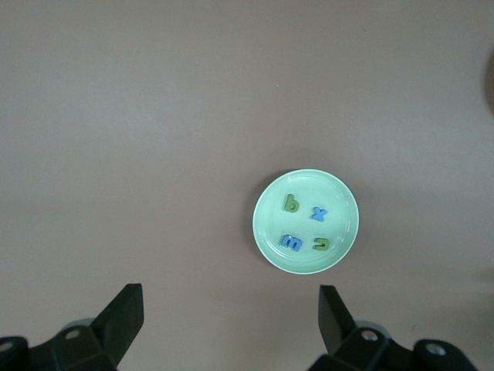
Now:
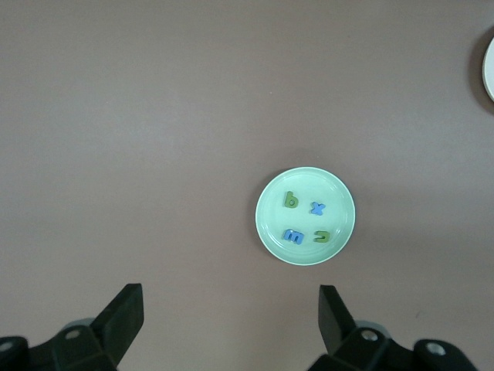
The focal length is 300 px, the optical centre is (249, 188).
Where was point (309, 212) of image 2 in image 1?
[310, 217]
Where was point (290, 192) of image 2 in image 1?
[291, 195]
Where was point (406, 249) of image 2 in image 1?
[407, 260]
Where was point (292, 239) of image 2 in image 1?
[290, 246]
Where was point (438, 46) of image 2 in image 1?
[456, 48]
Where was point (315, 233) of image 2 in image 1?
[314, 240]
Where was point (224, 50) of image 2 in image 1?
[228, 35]
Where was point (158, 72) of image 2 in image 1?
[153, 54]
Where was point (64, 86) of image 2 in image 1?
[42, 61]
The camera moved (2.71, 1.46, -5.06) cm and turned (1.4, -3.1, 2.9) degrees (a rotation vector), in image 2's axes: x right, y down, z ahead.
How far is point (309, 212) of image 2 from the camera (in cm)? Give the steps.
Same point in image 1: (310, 217)
Lens distortion: small
Corrected for the turn = (310, 217) rotated by (-1.4, 3.1, -2.9) degrees = (329, 221)
Shift in x = 329 − 309 = 20 px
Pixels from centre = 329 − 249 = 80 px
Depth = (focal length × move right − pixels from centre × move ahead) ÷ shift = (300 × 2.71 − 80 × (-5.06)) ÷ 20 = (813 − (-404.8)) ÷ 20 = 1217.8 ÷ 20 = 60.9 cm
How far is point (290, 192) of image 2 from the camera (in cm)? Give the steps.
Same point in image 1: (291, 195)
Lens distortion: small
Corrected for the turn = (291, 195) rotated by (-1.4, 3.1, -2.9) degrees = (308, 200)
Shift in x = 308 − 290 = 18 px
Pixels from centre = 308 − 249 = 59 px
Depth = (focal length × move right − pixels from centre × move ahead) ÷ shift = (300 × 2.71 − 59 × (-5.06)) ÷ 18 = (813 − (-298.54)) ÷ 18 = 1111.54 ÷ 18 = 61.8 cm
